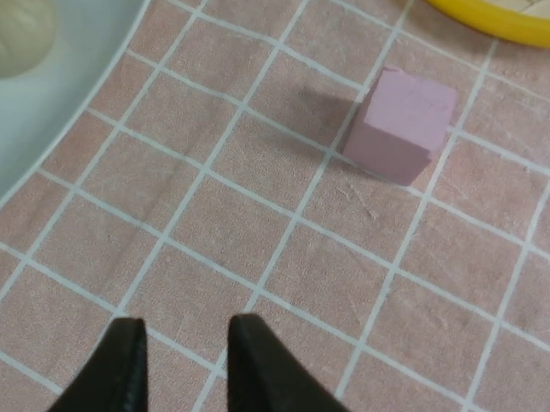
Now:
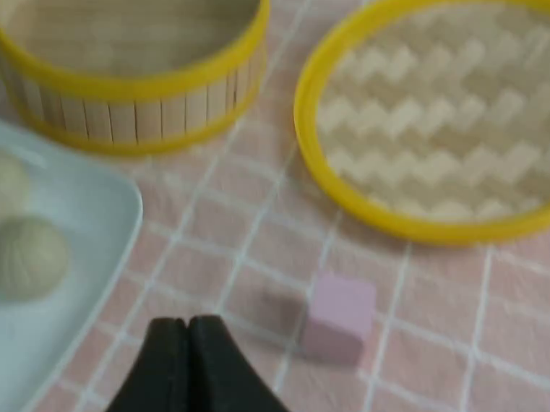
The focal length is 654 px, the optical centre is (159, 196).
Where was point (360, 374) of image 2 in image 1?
[411, 190]
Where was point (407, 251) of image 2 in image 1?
[492, 49]
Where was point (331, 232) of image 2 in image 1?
[399, 20]
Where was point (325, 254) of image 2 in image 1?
[388, 48]
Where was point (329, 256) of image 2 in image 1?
[392, 50]
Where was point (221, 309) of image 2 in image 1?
[248, 106]
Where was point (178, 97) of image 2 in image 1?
out of view
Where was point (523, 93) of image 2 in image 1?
out of view
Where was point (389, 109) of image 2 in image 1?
out of view
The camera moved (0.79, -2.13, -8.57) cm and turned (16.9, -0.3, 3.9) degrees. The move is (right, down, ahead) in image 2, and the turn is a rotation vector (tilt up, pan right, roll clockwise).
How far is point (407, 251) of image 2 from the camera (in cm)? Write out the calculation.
In image 1: (492, 49)
Lens distortion: small
Without the rotation = (492, 49) rotated by (-16.9, 0.3, -3.9) degrees = (483, 222)
Disparity in x = 483 − 407 = 76 px
Pixels from centre = 483 − 159 = 324 px
Depth = (focal length × move right − pixels from centre × move ahead) ÷ disparity = (654 × 0.79 − 324 × (-8.57)) ÷ 76 = (516.66 − (-2776.68)) ÷ 76 = 3293.34 ÷ 76 = 43.3 cm
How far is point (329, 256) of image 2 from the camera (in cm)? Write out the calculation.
In image 1: (392, 50)
Lens distortion: small
Without the rotation = (392, 50) rotated by (-16.9, 0.3, -3.9) degrees = (386, 230)
Disparity in x = 386 − 329 = 57 px
Pixels from centre = 386 − 159 = 227 px
Depth = (focal length × move right − pixels from centre × move ahead) ÷ disparity = (654 × 0.79 − 227 × (-8.57)) ÷ 57 = (516.66 − (-1945.39)) ÷ 57 = 2462.05 ÷ 57 = 43.2 cm
